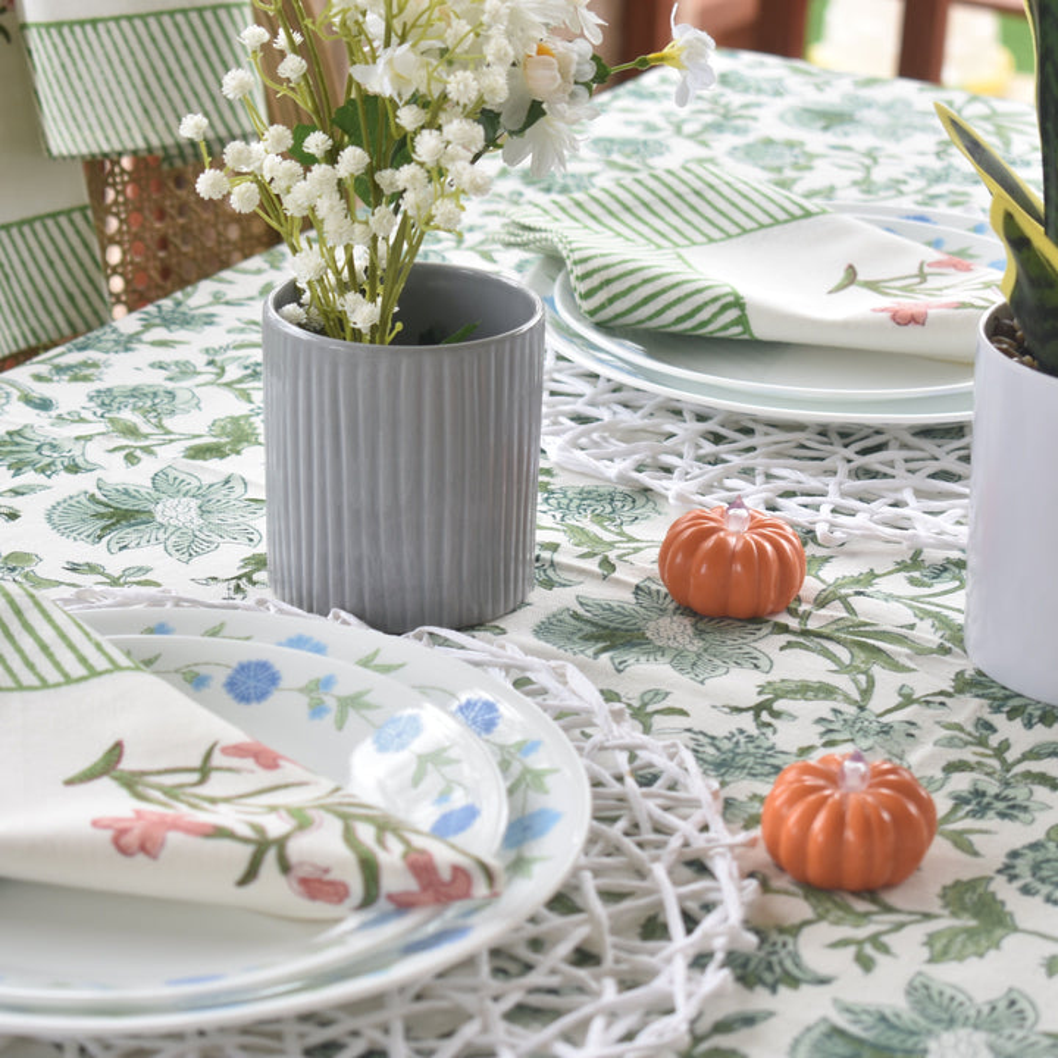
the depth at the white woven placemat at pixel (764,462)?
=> 1.040 meters
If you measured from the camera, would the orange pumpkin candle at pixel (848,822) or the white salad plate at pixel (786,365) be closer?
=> The orange pumpkin candle
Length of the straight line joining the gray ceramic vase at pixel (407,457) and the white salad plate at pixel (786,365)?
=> 0.274 meters
